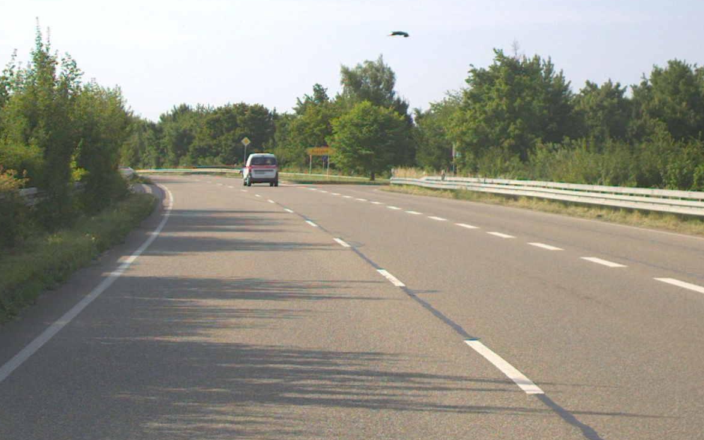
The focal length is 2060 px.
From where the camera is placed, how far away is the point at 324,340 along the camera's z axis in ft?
58.7

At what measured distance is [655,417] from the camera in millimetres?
12813

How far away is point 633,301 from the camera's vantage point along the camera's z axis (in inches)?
939

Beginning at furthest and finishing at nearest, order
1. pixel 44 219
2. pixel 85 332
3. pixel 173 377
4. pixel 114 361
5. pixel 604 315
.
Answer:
pixel 44 219
pixel 604 315
pixel 85 332
pixel 114 361
pixel 173 377

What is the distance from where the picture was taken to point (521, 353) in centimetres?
1709

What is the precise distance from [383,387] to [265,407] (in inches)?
57.3

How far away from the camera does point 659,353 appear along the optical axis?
17132 millimetres

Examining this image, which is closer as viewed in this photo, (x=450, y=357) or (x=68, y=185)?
(x=450, y=357)

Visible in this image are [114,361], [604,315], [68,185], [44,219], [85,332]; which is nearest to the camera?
[114,361]

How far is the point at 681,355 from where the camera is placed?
17241 millimetres

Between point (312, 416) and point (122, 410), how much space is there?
1191mm

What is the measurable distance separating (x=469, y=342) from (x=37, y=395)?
5.36m

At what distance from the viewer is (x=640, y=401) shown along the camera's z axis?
13.8m

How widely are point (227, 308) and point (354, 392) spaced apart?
7867mm

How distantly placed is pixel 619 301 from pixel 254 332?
6.54m

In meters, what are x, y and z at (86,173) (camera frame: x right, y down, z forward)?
(-5.26, -0.92, 40.69)

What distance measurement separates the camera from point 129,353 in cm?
1652

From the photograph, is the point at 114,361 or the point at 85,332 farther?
the point at 85,332

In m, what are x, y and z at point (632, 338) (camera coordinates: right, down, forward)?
(2.53, 1.07, 18.67)

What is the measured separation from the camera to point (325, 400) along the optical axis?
13.5 m

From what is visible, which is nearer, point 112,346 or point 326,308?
point 112,346

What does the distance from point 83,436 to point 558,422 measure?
286cm

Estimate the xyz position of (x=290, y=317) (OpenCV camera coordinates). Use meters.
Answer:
(-0.61, 0.97, 20.40)
